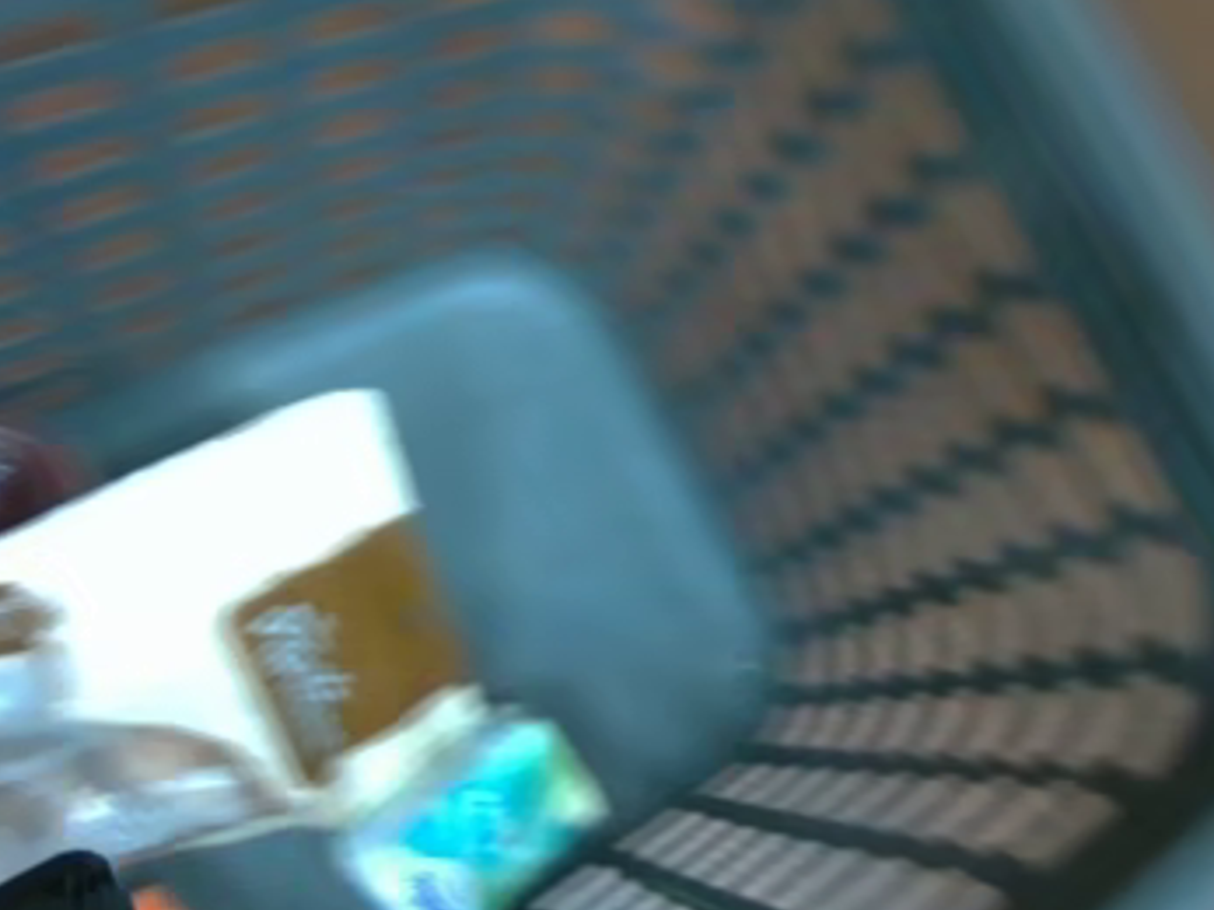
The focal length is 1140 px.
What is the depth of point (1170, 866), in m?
0.226
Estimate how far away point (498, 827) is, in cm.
38.1
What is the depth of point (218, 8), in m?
0.264
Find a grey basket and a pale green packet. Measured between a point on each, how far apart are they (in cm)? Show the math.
Grey basket: pixel (669, 169), depth ≈ 38.0 cm
Pale green packet: pixel (442, 859), depth ≈ 37.1 cm
Gap in the image plane ≈ 24.0 cm
Depth gap = 38.0 - 37.1 = 0.9 cm
Straight-line distance = √(gap in the image plane² + depth gap²) = √(24.0² + 0.9²) = 24.0 cm
